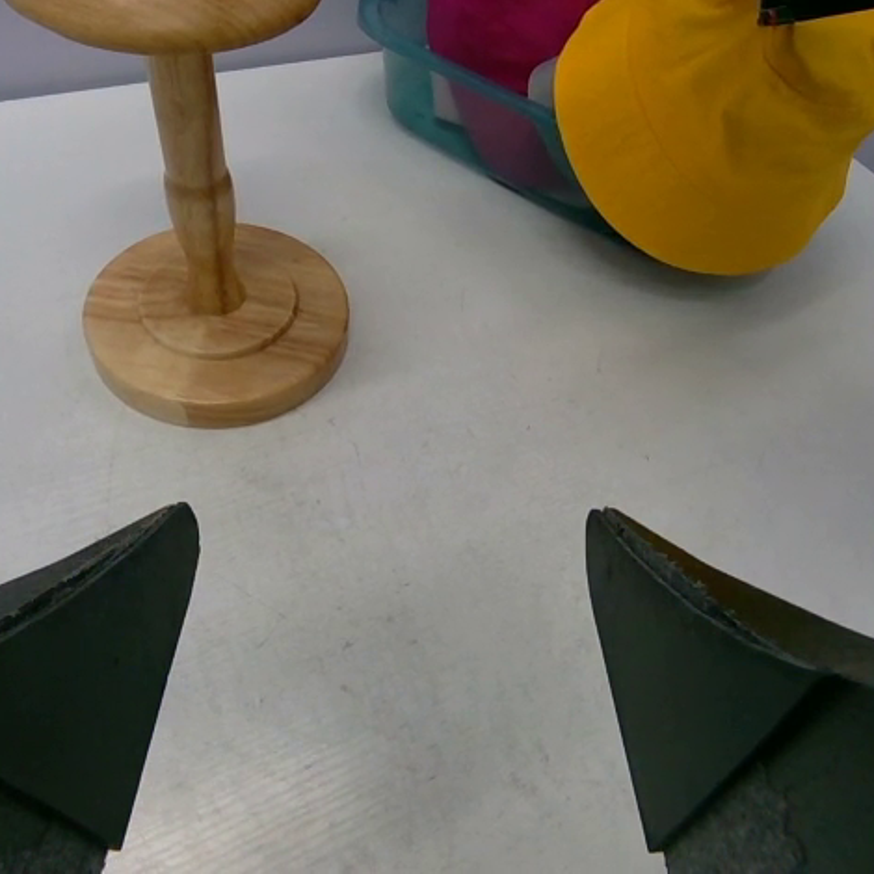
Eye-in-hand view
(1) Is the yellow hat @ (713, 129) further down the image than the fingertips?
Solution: no
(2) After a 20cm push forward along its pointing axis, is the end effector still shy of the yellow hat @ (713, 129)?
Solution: yes
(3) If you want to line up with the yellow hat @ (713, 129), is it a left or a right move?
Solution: right
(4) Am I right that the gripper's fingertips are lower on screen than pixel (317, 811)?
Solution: no
